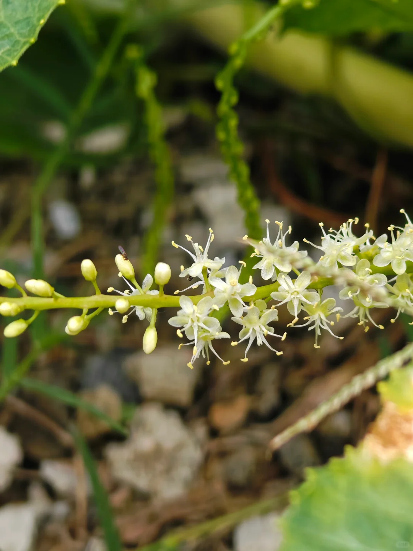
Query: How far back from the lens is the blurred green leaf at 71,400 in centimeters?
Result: approx. 19.4 centimeters
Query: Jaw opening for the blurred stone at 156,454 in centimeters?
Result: approx. 2.6 centimeters
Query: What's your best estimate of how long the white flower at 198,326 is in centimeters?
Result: approx. 1.3 centimeters
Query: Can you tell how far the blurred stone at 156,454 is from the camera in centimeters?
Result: approx. 21.1 centimeters
